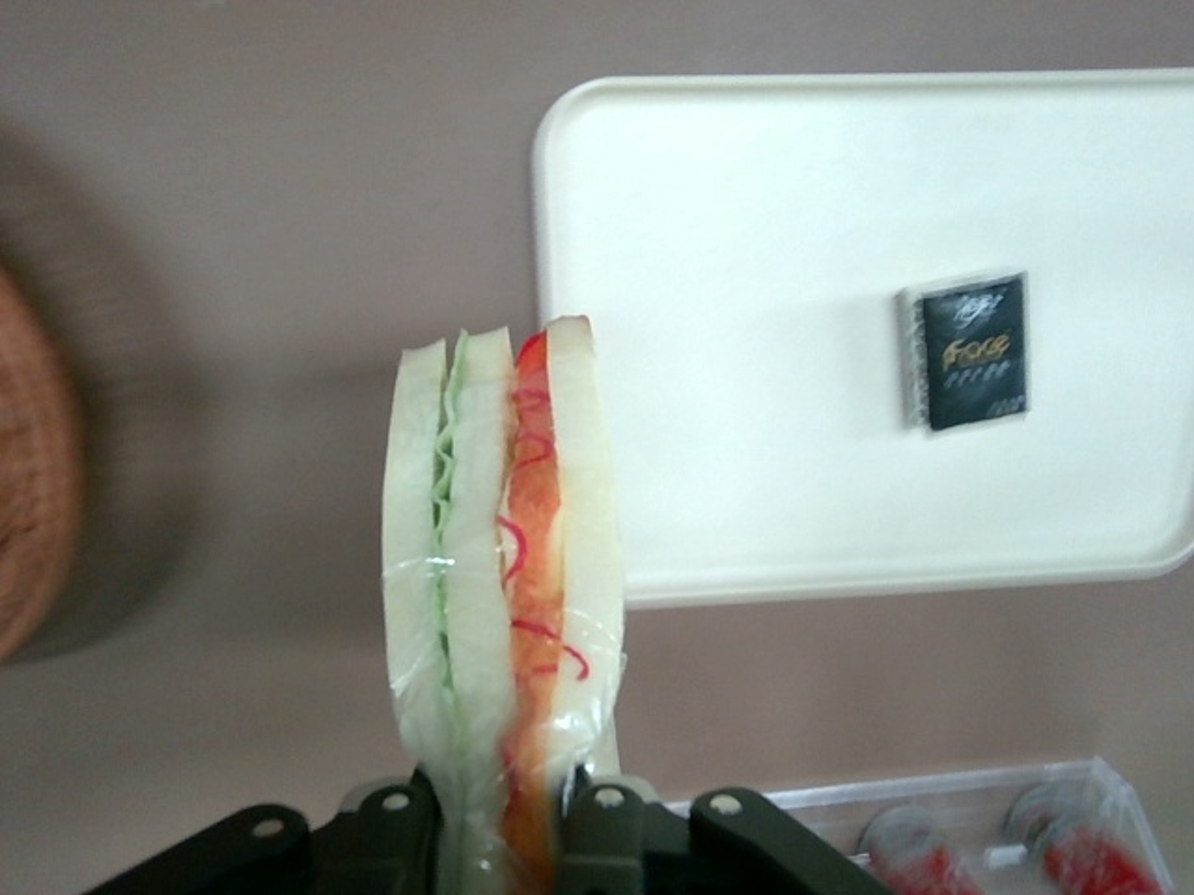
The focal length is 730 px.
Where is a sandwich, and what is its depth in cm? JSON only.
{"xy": [500, 562], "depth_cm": 14.0}
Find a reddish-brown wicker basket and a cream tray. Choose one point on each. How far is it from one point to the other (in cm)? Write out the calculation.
Reddish-brown wicker basket: pixel (28, 493), depth ~ 31.4 cm
Cream tray: pixel (745, 207), depth ~ 35.2 cm
Offset across the image ~ 34.8 cm
Depth offset = 35.2 - 31.4 = 3.8 cm
Distance = sqrt(offset across the image**2 + depth offset**2) = sqrt(34.8**2 + 3.8**2) = 35.0 cm
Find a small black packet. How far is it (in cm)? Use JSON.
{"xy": [967, 351], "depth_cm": 34.5}
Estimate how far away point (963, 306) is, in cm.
34.1
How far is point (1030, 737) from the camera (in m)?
0.457
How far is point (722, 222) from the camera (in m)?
0.353
